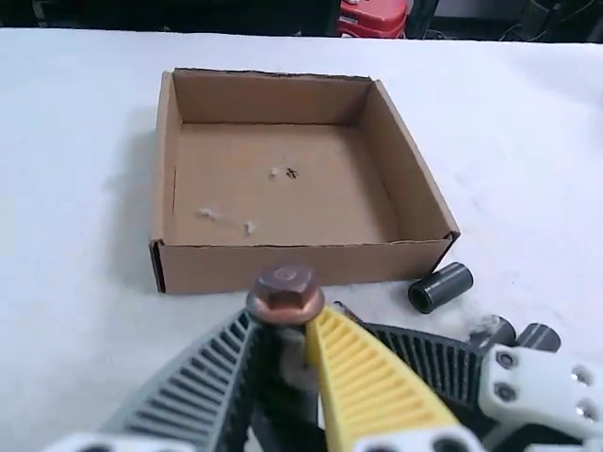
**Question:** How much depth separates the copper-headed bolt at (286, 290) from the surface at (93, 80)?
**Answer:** Around 21.9 centimetres

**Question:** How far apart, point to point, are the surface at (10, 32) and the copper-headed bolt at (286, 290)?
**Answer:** Around 39.7 centimetres

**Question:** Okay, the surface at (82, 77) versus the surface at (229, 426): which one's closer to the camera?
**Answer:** The surface at (229, 426)

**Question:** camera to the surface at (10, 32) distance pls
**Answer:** Around 36.1 centimetres

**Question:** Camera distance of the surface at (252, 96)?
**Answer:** Around 30.1 centimetres

